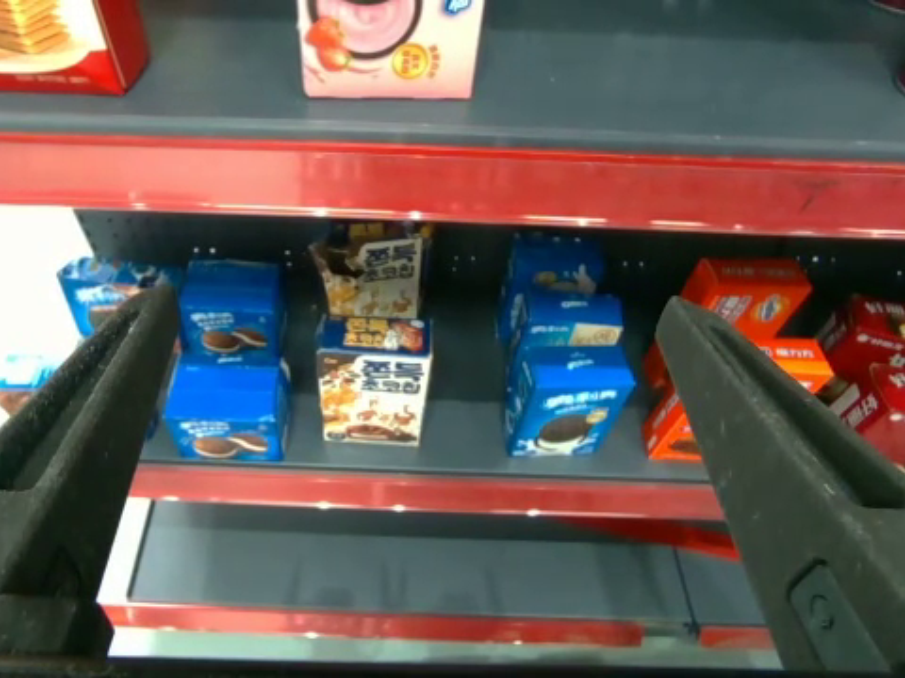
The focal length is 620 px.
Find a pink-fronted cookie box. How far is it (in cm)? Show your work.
Location: (389, 48)
Edges: (302, 49), (476, 49)
Size in pixels = 476 - 302 = 174 px
True size ~ 9.2 cm
Distance from the camera = focal length * true size / size in pixels = 620 * 9.2 / 174 = 32.8 cm
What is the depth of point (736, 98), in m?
0.36
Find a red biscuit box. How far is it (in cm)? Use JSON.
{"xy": [27, 46], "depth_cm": 32.6}
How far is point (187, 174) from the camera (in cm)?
32.6
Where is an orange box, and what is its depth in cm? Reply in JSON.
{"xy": [798, 356], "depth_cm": 58.8}
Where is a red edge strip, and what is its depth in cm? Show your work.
Location: (102, 172)
Edges: (368, 217), (371, 143)
Size in pixels = sqrt((371 - 368)**2 + (217 - 143)**2) = 74 px
True size ~ 3.9 cm
Distance from the camera = focal length * true size / size in pixels = 620 * 3.9 / 74 = 32.7 cm
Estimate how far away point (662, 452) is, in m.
0.68
